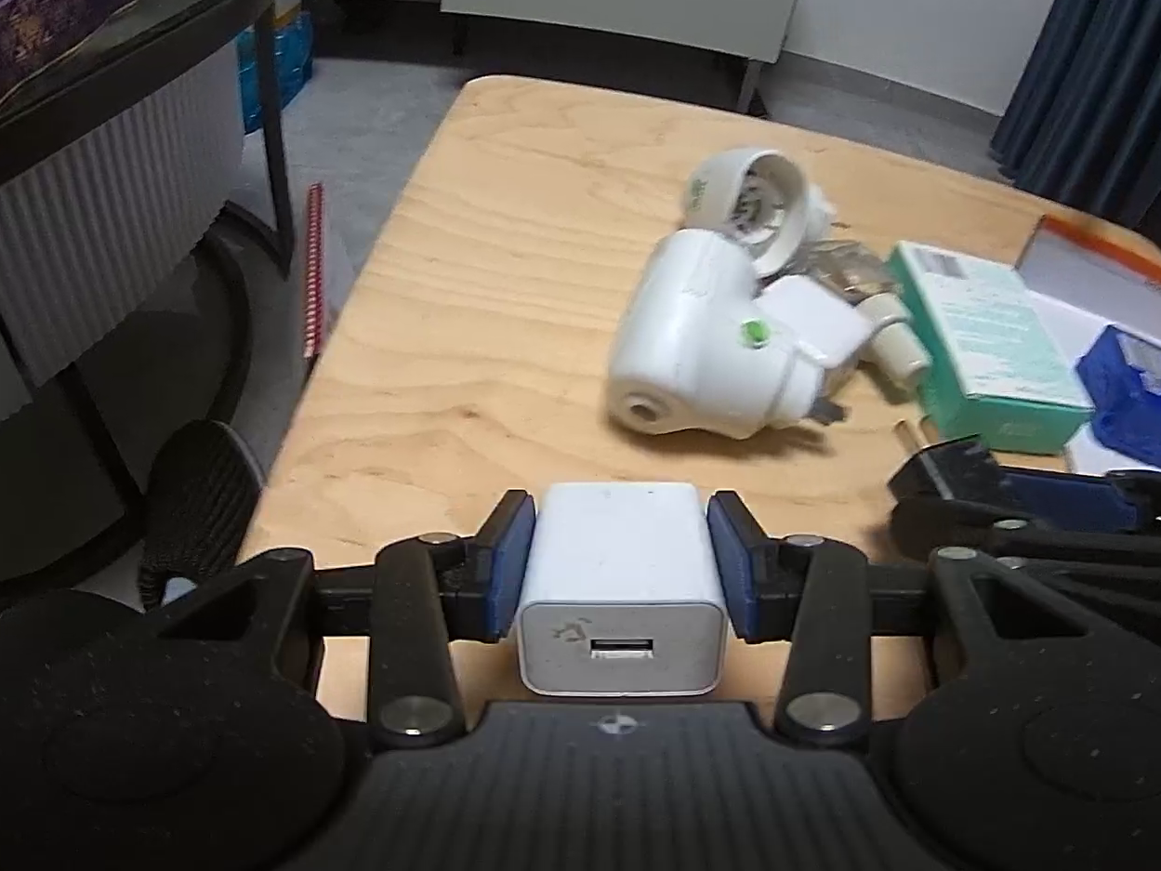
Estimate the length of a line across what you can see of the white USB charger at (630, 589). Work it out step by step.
Physical span ≈ 3.4 cm
Opposite edges: (521, 589), (722, 589)
Apparent span = 722 - 521 = 201 px
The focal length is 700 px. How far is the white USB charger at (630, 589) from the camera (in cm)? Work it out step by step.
Depth = focal length × physical span / apparent span = 700 × 3.4 / 201 = 11.8 cm
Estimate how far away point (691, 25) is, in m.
1.073
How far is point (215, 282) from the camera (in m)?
0.732
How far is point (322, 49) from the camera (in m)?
1.268
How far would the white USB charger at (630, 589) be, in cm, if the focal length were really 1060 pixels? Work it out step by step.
Depth = focal length × physical span / apparent span = 1060 × 3.4 / 201 = 17.9 cm
